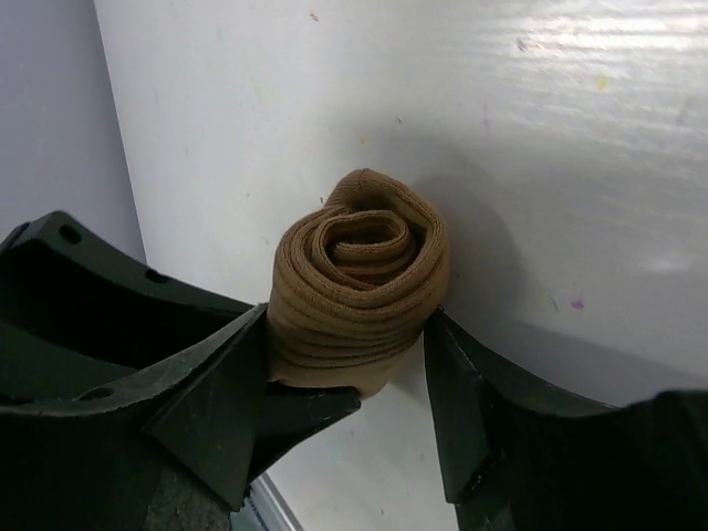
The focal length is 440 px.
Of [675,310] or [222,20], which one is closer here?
[675,310]

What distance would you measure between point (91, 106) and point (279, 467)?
20.86 inches

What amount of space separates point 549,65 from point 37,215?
68.4 cm

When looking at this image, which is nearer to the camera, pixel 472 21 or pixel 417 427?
pixel 472 21

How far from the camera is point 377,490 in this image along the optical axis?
0.228 metres

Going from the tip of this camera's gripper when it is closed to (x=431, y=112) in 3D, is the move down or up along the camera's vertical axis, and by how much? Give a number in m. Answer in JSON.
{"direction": "up", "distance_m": 0.066}

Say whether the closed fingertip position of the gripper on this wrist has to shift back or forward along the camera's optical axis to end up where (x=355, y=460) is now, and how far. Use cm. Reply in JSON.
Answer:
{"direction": "forward", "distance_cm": 9.1}

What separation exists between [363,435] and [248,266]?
0.142 meters

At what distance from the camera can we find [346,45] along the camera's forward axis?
0.162 metres

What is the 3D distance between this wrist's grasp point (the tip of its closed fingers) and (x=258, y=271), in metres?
0.155

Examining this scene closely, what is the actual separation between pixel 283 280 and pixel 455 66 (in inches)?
3.10

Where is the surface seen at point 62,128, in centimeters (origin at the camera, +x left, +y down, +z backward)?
(39.8, -17.8, -56.9)

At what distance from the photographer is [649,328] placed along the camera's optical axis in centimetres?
9.9

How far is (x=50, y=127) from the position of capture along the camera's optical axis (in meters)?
0.561

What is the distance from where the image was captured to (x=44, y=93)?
21.53 inches

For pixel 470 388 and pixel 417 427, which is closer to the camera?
pixel 470 388

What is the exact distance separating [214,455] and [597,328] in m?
0.096

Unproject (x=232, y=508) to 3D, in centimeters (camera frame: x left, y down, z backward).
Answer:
(3.2, 6.0, -10.6)

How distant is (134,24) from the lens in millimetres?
395

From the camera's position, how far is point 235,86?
0.250 meters

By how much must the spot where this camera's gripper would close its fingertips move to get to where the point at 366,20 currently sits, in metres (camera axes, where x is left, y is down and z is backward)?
(-0.007, -0.103, -0.001)

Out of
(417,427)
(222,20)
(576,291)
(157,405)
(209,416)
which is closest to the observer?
(157,405)

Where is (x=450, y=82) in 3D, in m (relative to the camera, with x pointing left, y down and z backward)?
(-0.026, -0.053, -0.128)

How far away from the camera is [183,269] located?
46.9 cm

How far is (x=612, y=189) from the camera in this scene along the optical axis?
0.325 ft

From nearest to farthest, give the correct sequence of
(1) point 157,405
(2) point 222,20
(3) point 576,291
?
(1) point 157,405 < (3) point 576,291 < (2) point 222,20

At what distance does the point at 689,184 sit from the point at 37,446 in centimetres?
11.5
